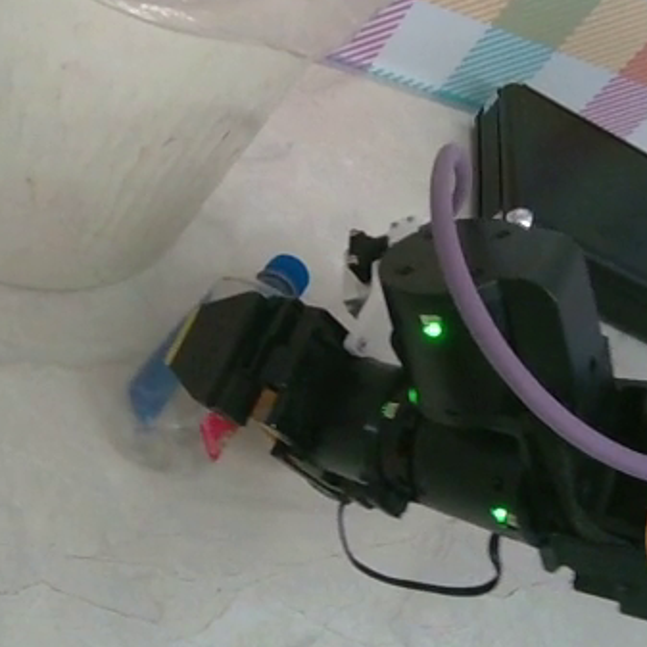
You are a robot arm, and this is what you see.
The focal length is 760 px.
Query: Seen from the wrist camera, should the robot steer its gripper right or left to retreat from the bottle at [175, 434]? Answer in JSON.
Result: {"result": "right"}
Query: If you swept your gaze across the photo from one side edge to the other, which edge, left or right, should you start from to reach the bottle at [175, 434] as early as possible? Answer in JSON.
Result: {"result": "left"}
